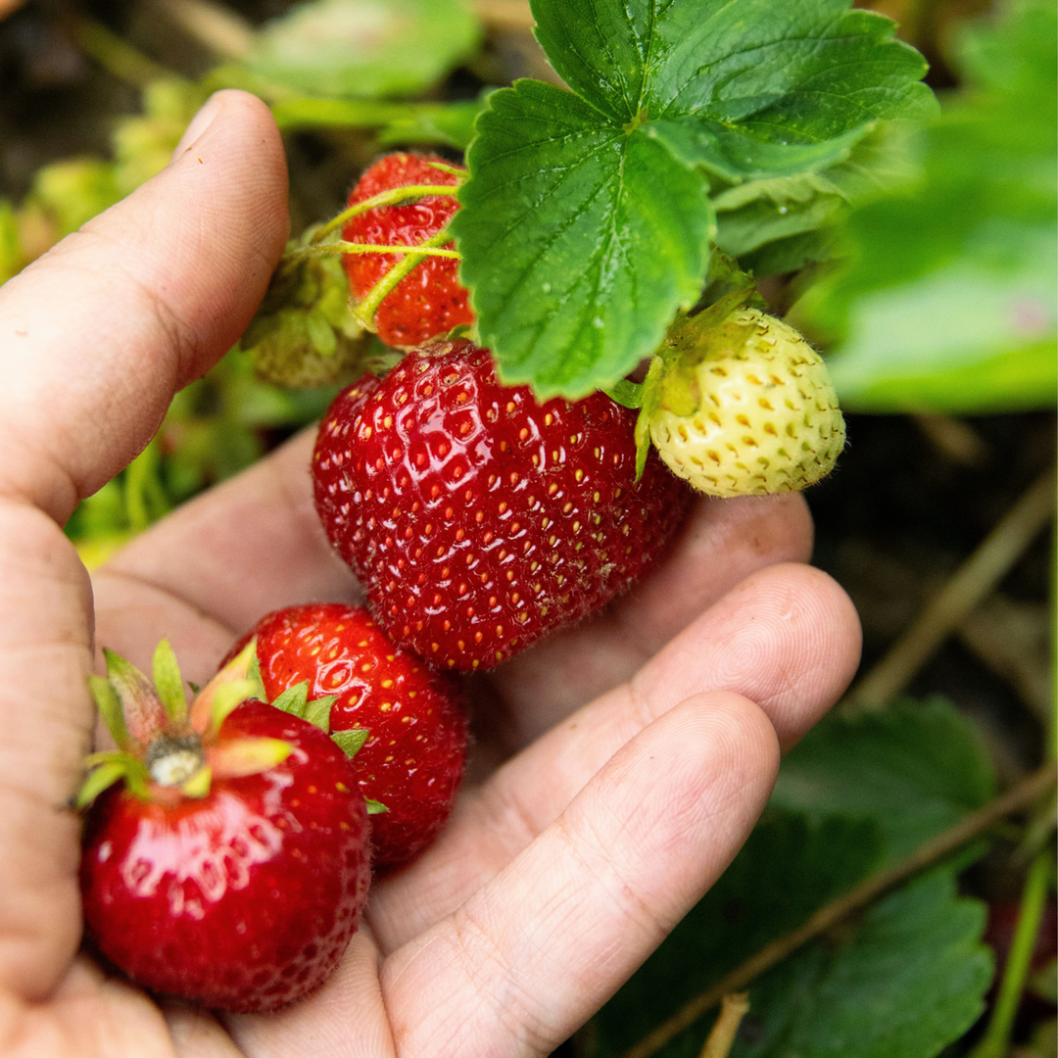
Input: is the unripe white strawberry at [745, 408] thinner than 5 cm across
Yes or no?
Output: yes
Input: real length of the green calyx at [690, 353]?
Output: 2.8 cm
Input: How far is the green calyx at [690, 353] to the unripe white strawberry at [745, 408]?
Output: 1.1 cm
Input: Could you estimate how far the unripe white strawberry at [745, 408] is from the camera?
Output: 18.1 cm
